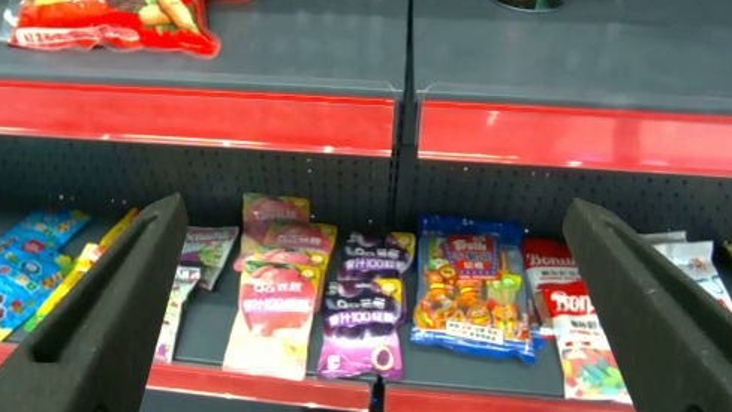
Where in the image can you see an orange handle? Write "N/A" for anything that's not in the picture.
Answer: N/A
Could you estimate how far the spot at [467, 391] is from the camera in inches? Number only.
Answer: 24.1
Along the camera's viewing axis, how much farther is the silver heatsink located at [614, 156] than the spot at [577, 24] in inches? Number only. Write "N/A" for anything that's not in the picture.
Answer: N/A
Determine whether the sweet packets located at [366, 310] is positioned at a distance of less than 38 inches from the camera. Write "N/A" for anything that's not in the picture.
Answer: Yes
What is the distance between the camera and the spot at [590, 379] in inches? Number only.
Answer: 24.5
